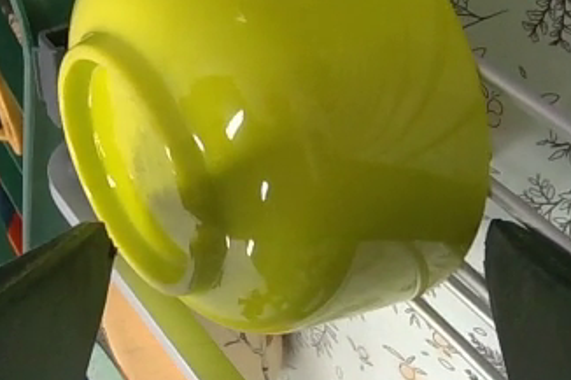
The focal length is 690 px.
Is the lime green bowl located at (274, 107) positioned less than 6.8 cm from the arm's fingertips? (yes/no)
Yes
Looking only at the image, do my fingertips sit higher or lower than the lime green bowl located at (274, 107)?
Lower
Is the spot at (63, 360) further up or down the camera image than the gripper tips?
Down
